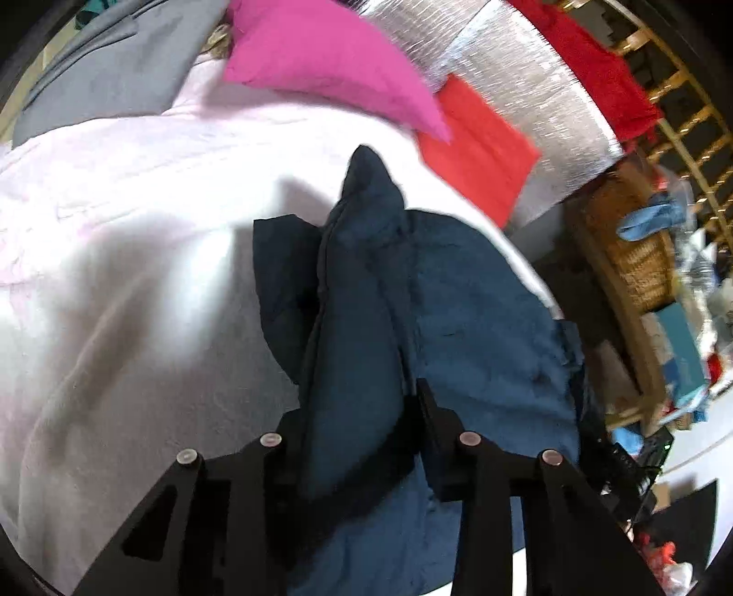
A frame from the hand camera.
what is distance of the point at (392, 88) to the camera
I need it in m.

I'd estimate 0.315 m.

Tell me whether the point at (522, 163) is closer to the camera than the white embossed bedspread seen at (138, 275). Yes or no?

No

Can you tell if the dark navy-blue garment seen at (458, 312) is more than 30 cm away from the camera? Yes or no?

No

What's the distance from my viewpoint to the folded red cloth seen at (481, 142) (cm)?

It's roughly 66.3 cm from the lens.

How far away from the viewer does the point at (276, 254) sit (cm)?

That's 17.4 cm.

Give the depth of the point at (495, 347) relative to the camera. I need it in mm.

Depth: 216 mm.

